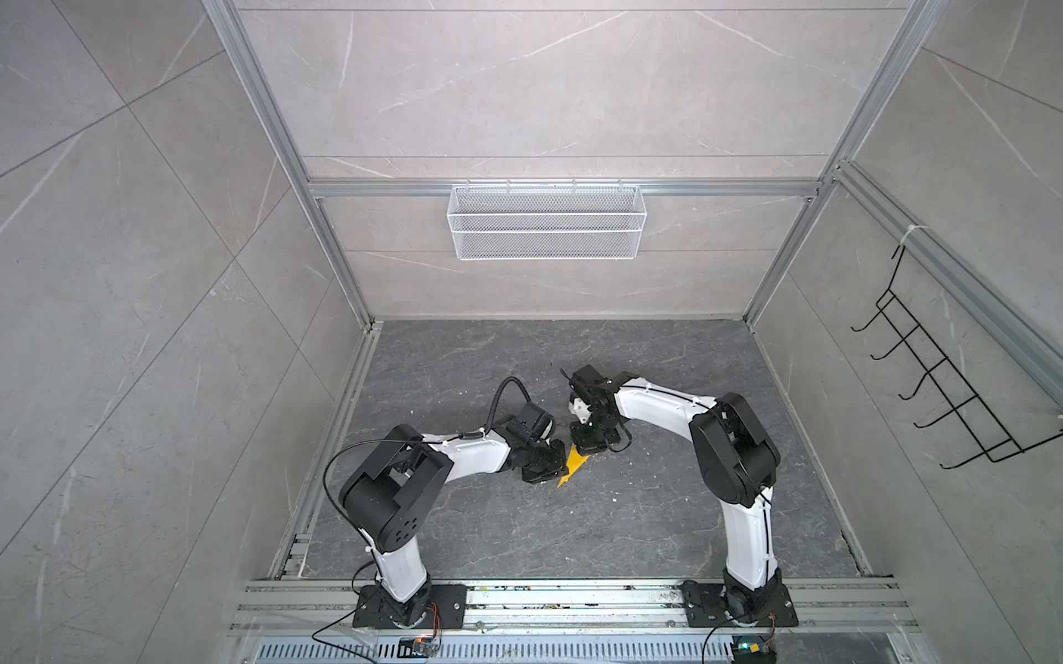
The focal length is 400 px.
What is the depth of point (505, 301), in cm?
122.6
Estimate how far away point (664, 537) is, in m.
0.831
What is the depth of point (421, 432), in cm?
99.1
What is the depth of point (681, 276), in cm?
116.4
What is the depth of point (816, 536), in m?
0.836
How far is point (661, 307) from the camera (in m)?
1.265
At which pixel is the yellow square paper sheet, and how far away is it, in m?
(576, 460), 0.937 m
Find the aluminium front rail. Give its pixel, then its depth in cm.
(323, 607), 76.1 cm
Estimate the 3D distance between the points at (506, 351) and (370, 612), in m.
0.670
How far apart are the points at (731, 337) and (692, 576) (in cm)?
69.1
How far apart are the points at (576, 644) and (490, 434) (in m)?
0.411
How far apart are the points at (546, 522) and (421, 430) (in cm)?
37.5
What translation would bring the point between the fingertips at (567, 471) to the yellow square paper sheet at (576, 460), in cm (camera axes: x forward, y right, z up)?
2.9, 2.1, 1.7
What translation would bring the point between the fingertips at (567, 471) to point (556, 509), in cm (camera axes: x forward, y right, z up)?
-3.8, -2.6, -7.1
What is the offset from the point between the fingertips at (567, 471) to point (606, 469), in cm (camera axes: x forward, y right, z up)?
1.9, 9.0, -0.1
